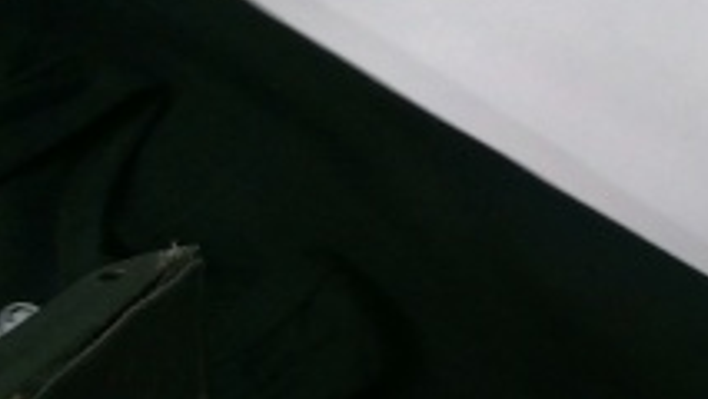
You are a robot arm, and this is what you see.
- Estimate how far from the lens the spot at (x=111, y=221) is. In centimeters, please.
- Around 27.0cm.
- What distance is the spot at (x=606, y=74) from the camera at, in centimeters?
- Around 23.2cm.
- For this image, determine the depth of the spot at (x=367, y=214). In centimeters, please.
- Around 23.3cm.
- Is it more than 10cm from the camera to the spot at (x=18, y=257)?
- Yep.
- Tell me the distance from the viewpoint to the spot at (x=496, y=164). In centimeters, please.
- Around 22.5cm.
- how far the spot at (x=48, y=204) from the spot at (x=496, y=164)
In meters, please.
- Around 0.164m.
